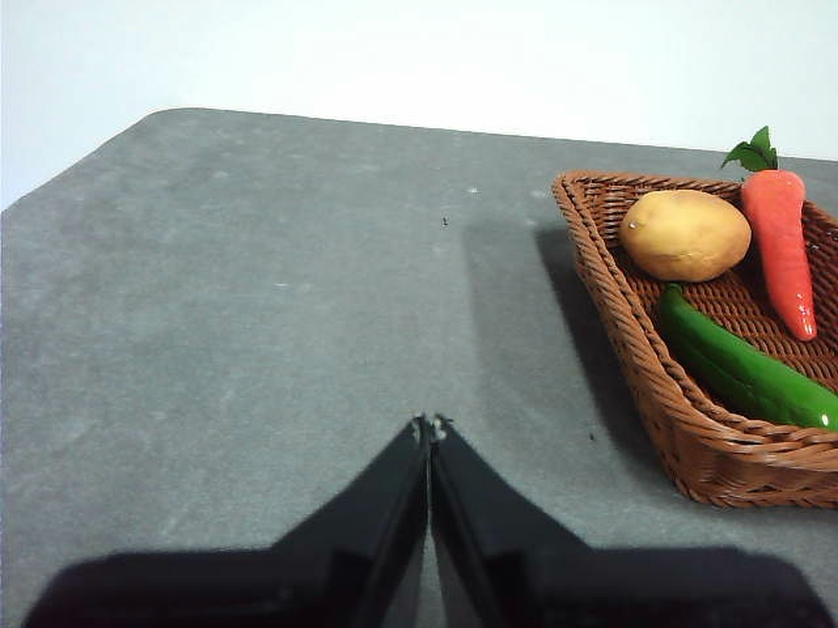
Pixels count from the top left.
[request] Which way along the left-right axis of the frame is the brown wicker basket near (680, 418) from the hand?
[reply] right
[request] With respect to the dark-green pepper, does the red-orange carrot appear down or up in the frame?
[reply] up
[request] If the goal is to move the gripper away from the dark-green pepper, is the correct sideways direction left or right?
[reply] left
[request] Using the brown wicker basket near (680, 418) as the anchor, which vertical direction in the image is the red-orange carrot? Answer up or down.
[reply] up
